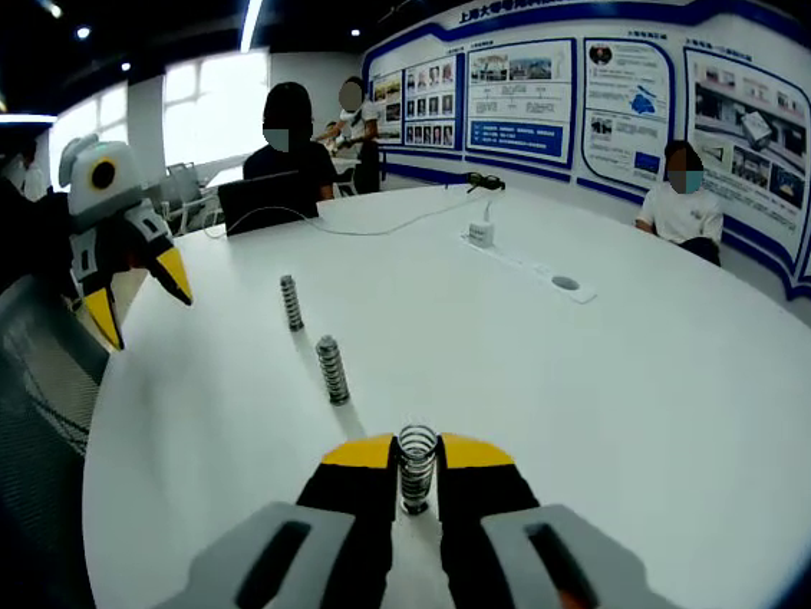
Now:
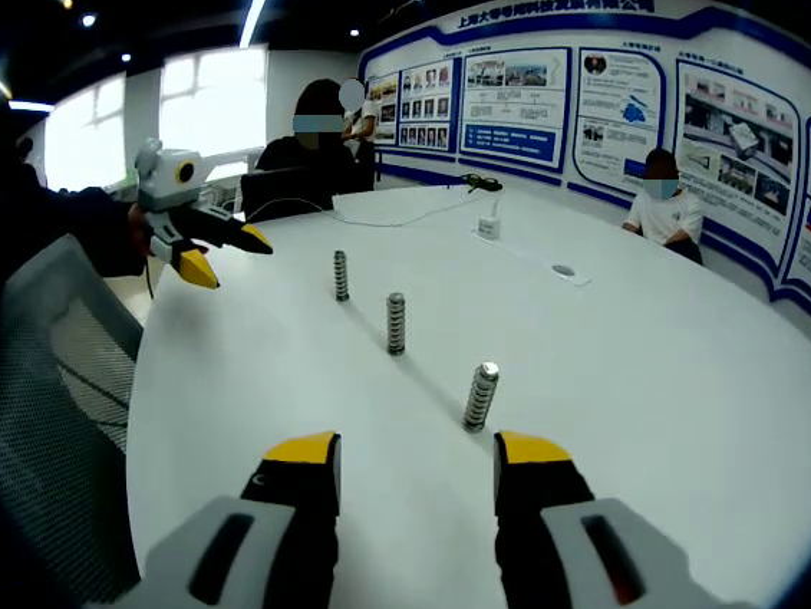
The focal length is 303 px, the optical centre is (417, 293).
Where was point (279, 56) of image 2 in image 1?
[280, 59]
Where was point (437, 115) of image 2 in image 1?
[441, 113]
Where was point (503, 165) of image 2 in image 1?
[510, 162]
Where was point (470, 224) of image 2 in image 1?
[460, 230]
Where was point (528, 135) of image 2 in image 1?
[535, 130]
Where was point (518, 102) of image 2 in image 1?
[524, 97]
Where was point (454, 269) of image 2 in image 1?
[433, 285]
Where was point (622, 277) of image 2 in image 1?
[632, 288]
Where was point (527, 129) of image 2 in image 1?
[534, 124]
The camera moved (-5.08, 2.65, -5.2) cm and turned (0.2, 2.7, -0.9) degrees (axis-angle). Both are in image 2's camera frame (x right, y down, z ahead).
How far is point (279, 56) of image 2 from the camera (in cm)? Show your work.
In image 1: (280, 59)
Lens distortion: too large to triangulate
Depth ≈ 313.7 cm
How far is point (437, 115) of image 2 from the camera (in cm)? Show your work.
In image 1: (441, 113)
Lens distortion: too large to triangulate
Depth ≈ 288.1 cm
